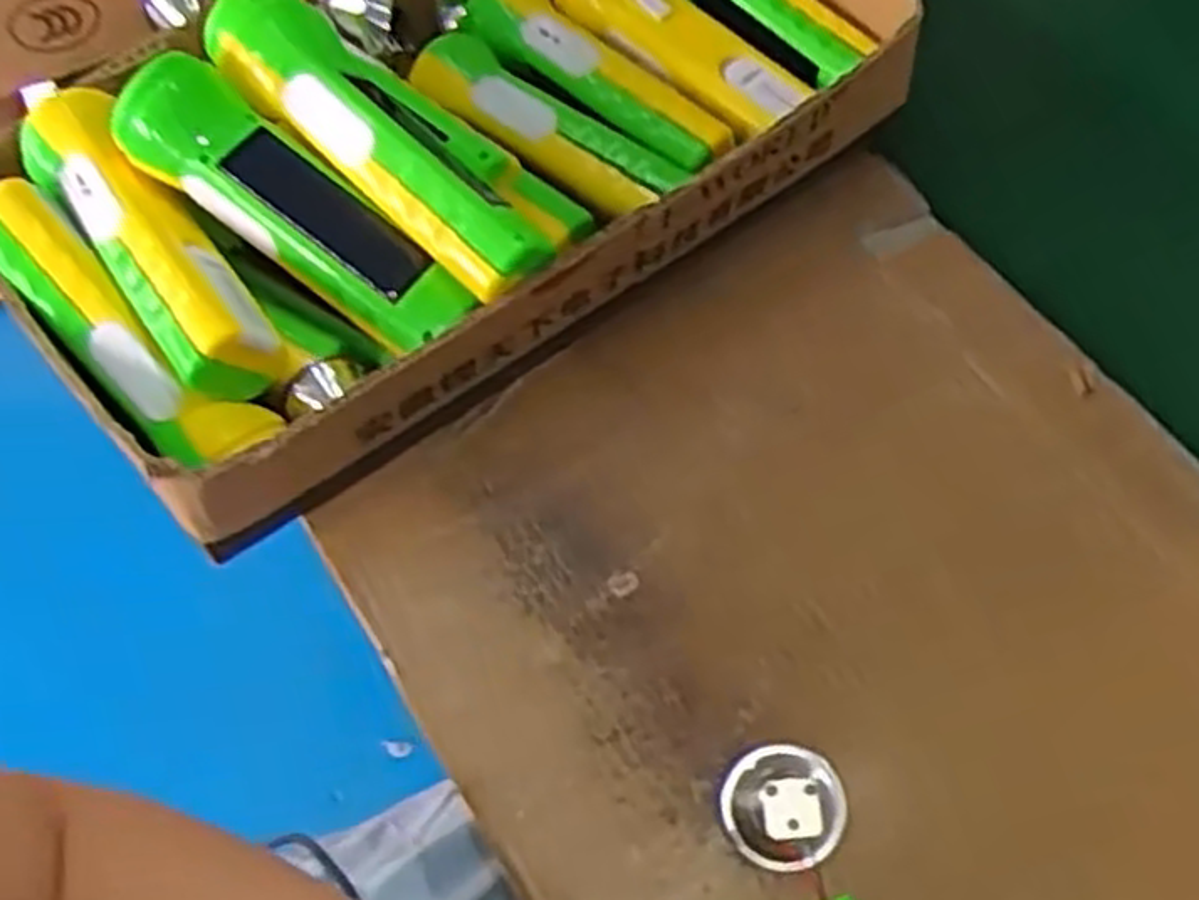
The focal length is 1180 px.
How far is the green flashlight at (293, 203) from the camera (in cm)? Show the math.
Opposite edges: (130, 77), (432, 338)
True span ≈ 16.6 cm
Span in the image = √((432 - 130)² + (338 - 77)²) = 399 px
Distance = focal length × true span / span in the image = 1180 × 16.6 / 399 = 49.1 cm
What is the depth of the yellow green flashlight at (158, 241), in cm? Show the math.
Opposite edges: (38, 85), (258, 394)
True span ≈ 15.8 cm
Span in the image = √((258 - 38)² + (394 - 85)²) = 379 px
Distance = focal length × true span / span in the image = 1180 × 15.8 / 379 = 49.2 cm
